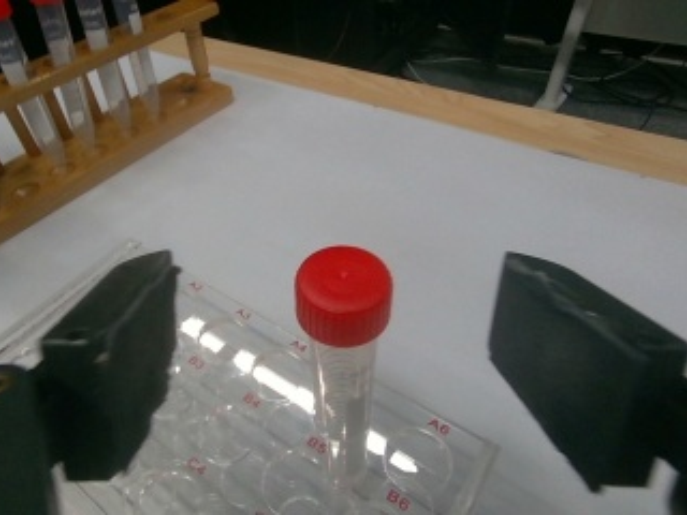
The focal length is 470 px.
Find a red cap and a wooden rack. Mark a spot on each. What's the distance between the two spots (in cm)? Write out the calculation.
Red cap: pixel (342, 284), depth ≈ 9.7 cm
Wooden rack: pixel (1, 198), depth ≈ 32.6 cm
Difference across the image ≈ 21.8 cm
Depth difference = 32.6 - 9.7 = 22.9 cm
Total distance = √(difference across the image² + depth difference²) = √(21.8² + 22.9²) = 31.6 cm
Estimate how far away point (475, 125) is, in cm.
40.6
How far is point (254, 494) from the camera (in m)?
0.123
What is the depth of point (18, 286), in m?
0.283
